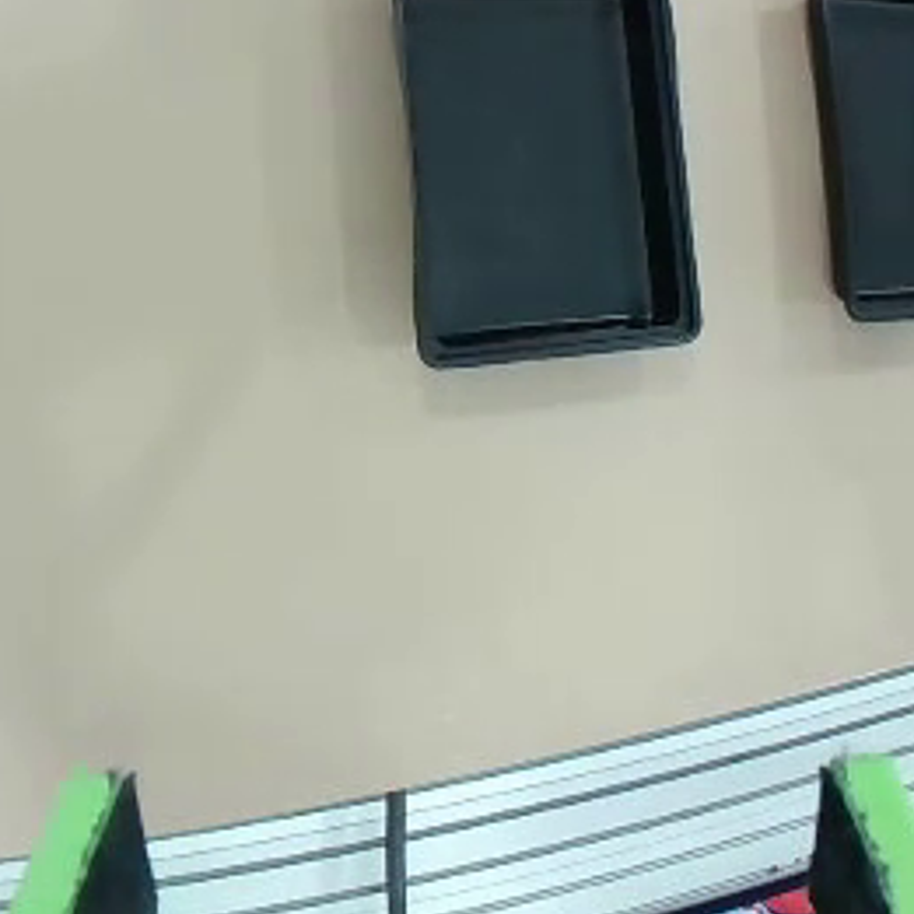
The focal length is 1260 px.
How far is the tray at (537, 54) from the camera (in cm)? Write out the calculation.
Real size ≈ 12.7 cm
Edges: (412, 158), (677, 137)
Apparent size = √((677 - 412)² + (158 - 137)²) = 266 px
Depth = focal length × real size / apparent size = 1260 × 12.7 / 266 = 60.2 cm
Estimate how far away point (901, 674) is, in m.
0.831
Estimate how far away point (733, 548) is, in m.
0.635
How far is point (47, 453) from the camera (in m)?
0.527
